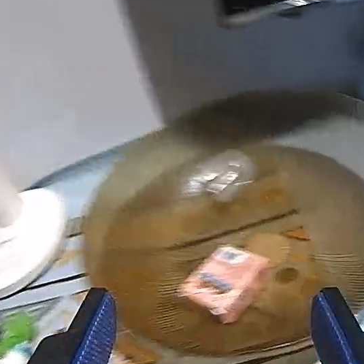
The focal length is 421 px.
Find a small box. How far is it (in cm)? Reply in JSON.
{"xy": [224, 284], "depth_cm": 30.3}
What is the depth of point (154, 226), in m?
0.376
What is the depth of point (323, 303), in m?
0.105
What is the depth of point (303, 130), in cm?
39.3
